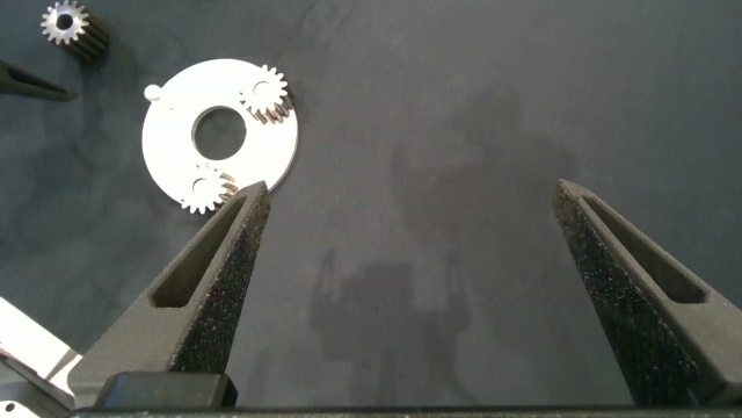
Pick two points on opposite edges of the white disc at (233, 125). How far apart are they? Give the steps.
Real span: about 13.9 cm
Edges: (142, 139), (295, 116)
Span in the image = sqrt((295 - 142)^2 + (139 - 116)^2) = 155 px
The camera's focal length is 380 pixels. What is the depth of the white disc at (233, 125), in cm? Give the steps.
Depth = focal length * real span / span in the image = 380 * 13.9 / 155 = 34.1 cm
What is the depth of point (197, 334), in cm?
7.6
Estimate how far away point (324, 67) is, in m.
0.344
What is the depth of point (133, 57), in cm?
35.3
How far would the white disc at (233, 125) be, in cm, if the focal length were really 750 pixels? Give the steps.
Depth = focal length * real span / span in the image = 750 * 13.9 / 155 = 67.3 cm
